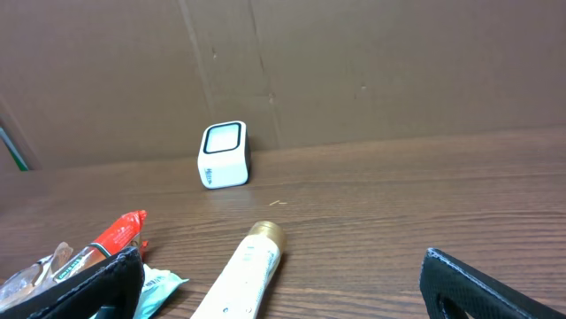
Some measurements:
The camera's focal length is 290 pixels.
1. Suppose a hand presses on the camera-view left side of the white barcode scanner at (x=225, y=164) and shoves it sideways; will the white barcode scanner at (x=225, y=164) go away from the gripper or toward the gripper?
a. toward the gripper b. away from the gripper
a
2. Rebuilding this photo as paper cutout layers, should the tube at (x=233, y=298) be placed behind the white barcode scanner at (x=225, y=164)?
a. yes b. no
b
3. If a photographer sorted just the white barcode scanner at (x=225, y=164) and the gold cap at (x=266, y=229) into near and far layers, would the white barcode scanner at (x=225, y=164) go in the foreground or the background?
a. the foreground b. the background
b
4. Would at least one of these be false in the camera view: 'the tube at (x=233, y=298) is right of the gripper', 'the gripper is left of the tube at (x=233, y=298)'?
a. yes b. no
a
